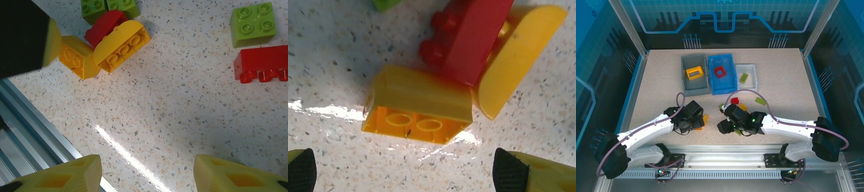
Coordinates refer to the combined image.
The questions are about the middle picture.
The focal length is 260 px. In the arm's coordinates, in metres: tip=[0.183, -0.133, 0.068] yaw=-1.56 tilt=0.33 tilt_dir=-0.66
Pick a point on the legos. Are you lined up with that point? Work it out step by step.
Legos: at (418, 108)
Spot straight below the gripper: (389, 121)
Gap right in the image ≈ 0.011 m
Gap up in the image ≈ 0.011 m
Image right, in the arm's axes = (cos(yaw), sin(yaw)) = (cos(-1.56), sin(-1.56)) = (0.011, -1.000)
Image up, in the arm's axes = (-sin(yaw), cos(yaw)) = (1.000, 0.011)
Move = gap right · image right + gap up · image up = 0.011 · (0.011, -1.000) + 0.011 · (1.000, 0.011) = (0.011, -0.011) m
Target = tip + move = (0.183, -0.133) + (0.011, -0.011) = (0.194, -0.144) m
Length of the move = √(0.011² + (-0.011)²) = 0.016 m
Lined up (within 0.02 m)? 0.016 < 0.02, so yes
